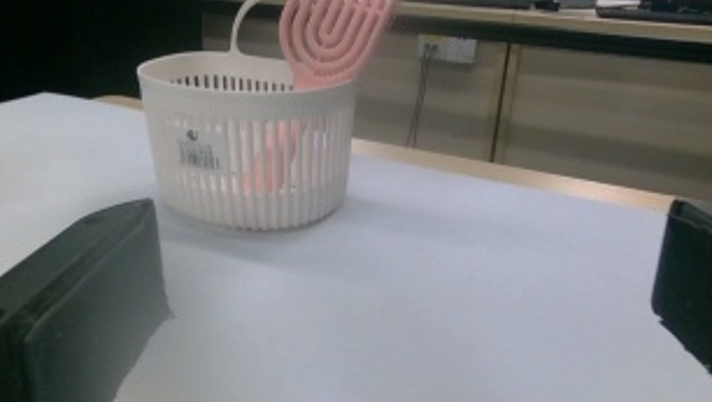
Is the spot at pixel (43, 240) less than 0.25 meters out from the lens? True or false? false
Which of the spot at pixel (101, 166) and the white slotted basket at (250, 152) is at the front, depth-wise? the white slotted basket at (250, 152)
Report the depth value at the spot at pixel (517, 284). 30.2 centimeters
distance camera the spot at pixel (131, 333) 7.4 centimeters
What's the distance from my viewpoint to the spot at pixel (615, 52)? 127.4 centimeters
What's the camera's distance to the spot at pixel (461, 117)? 152.6 centimeters
